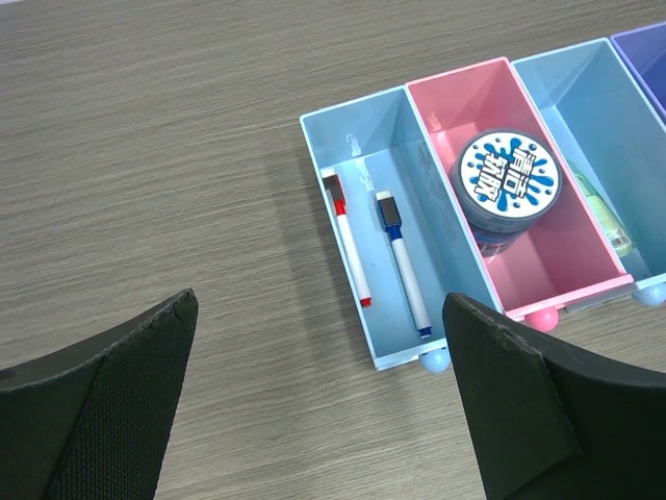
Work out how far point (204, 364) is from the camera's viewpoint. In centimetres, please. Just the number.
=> 28.7
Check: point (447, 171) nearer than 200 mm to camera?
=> No.
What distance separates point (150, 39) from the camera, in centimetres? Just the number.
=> 38.7
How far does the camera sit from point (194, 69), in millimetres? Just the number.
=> 373
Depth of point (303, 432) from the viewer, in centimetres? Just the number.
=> 27.0
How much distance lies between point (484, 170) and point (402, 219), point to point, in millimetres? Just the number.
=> 81
